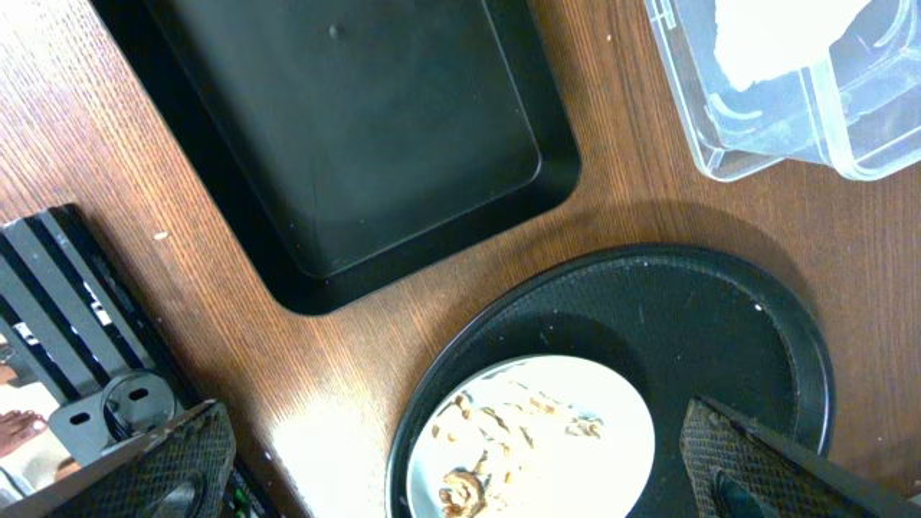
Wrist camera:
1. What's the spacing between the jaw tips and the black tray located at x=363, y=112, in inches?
8.8 in in a straight line.
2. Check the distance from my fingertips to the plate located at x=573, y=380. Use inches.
Looks like 10.4 in.
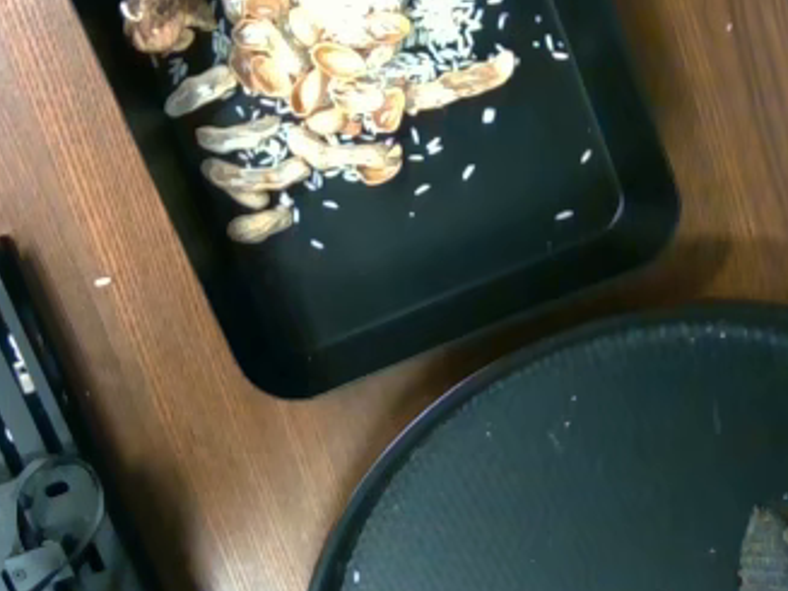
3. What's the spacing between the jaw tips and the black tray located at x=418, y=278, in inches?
10.2 in in a straight line.
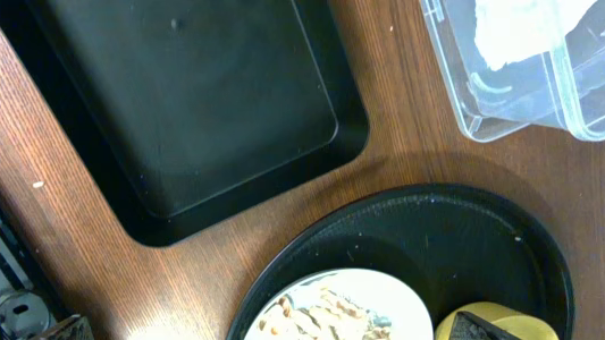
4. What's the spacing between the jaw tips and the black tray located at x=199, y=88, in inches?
8.8 in in a straight line.
